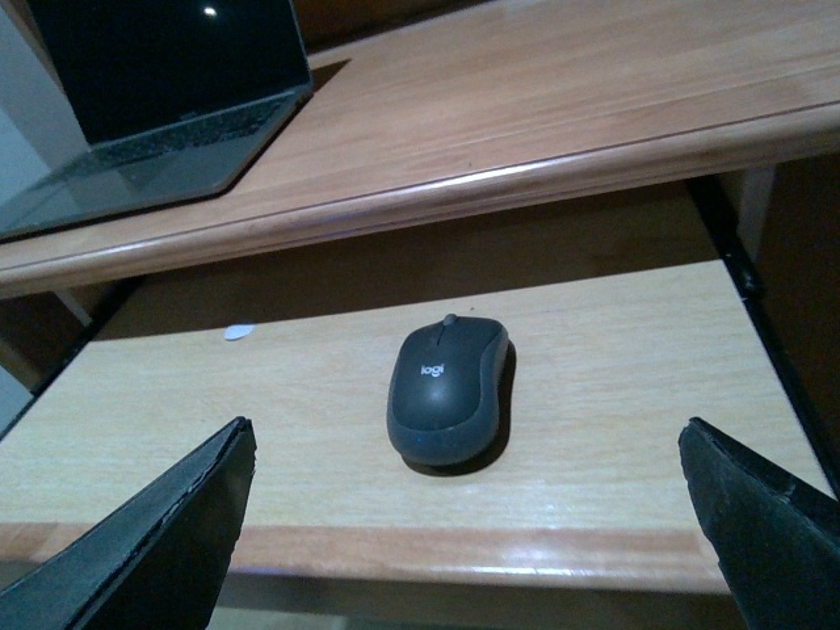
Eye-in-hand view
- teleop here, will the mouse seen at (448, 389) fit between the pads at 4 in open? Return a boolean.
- true
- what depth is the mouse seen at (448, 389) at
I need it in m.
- Maybe 0.235 m.
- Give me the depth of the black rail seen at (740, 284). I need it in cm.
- Its depth is about 27.8 cm.
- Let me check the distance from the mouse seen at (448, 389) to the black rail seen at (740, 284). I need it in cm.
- approx 17.2 cm
